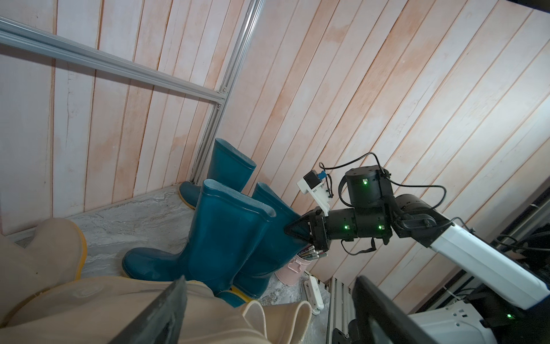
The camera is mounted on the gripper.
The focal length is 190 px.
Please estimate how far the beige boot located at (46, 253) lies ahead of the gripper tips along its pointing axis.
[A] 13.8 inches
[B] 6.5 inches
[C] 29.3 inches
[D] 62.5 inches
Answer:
B
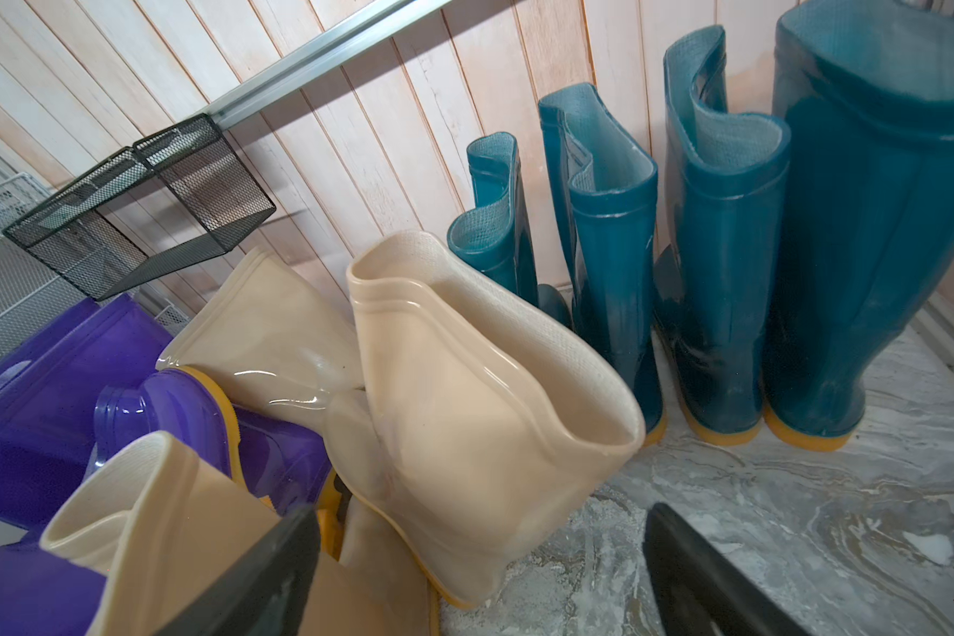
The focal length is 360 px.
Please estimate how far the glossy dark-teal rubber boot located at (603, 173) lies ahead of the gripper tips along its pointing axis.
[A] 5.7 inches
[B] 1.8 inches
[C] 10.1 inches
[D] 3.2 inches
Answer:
A
